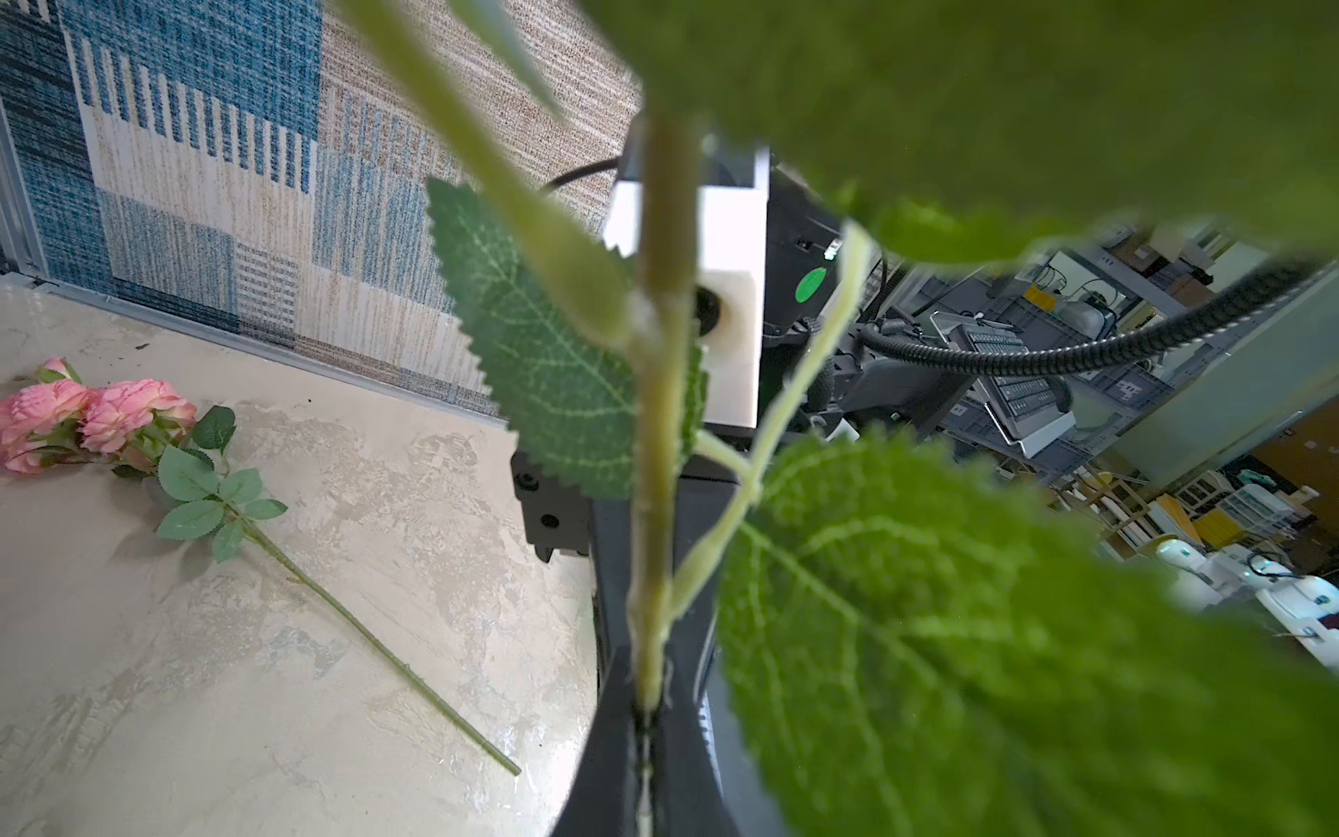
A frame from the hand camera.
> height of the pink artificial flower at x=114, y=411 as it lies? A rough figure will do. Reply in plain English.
I'd say 7 cm.
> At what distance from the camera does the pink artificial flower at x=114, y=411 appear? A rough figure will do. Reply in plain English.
Around 39 cm.
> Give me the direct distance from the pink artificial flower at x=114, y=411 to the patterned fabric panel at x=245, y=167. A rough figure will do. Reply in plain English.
It comes to 27 cm.
